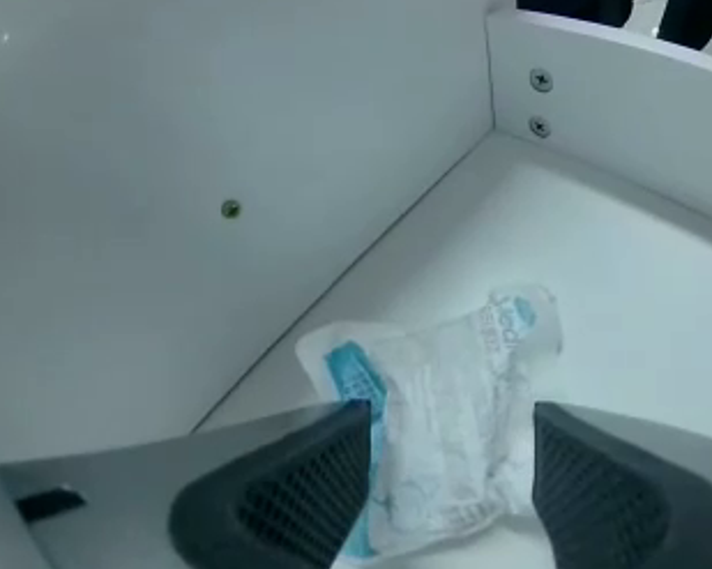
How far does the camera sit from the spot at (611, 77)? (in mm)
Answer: approximately 115 mm
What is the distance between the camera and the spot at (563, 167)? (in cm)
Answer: approximately 17.3 cm
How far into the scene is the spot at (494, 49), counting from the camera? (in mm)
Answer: approximately 155 mm
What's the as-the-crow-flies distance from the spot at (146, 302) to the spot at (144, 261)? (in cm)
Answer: approximately 1.6 cm
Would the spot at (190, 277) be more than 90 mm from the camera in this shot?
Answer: yep
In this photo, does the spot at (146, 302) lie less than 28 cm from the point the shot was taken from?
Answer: yep
